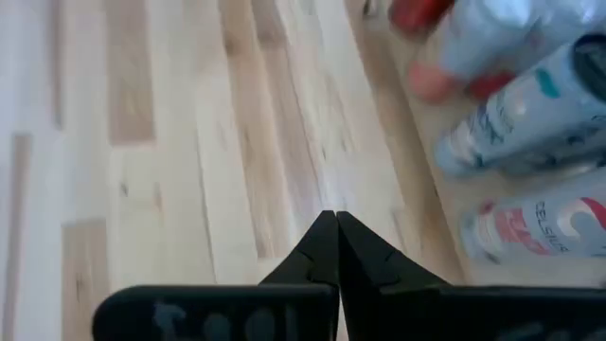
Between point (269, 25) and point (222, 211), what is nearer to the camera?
point (222, 211)

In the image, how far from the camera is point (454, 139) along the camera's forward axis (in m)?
0.315

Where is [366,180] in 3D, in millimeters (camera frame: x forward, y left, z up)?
(378, -74, -10)

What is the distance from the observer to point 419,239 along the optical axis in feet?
1.193

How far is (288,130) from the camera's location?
1.233ft

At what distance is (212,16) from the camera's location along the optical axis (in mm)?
375

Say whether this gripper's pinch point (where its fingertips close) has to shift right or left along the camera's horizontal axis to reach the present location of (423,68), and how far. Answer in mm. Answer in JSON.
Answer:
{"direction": "right", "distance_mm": 106}

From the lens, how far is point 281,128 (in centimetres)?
37.5

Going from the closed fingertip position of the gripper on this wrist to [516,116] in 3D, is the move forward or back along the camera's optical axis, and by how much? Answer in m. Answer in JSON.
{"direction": "forward", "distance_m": 0.122}

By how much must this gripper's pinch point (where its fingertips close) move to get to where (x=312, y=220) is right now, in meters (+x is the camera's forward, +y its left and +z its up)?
(0.242, 0.003, -0.036)

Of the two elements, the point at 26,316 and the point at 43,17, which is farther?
the point at 43,17

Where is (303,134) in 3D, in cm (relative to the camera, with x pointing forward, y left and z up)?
(37.8, 0.4, 4.6)

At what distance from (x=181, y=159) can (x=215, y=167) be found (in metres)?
0.038

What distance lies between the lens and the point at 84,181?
1.055 ft

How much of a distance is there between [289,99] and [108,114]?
0.657 feet

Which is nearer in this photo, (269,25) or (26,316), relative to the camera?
(26,316)

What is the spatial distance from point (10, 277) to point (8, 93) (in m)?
0.180

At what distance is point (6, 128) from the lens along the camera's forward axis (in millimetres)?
309

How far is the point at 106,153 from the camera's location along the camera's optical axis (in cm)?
32.8

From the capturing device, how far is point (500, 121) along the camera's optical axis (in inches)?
9.67

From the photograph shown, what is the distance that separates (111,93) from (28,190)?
0.126 metres

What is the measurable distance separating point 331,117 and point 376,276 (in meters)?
0.332

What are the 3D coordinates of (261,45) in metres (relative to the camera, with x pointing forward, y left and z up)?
(0.378, 0.055, 0.155)

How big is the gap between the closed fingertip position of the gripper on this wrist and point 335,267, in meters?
0.042

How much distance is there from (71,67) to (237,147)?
0.634ft
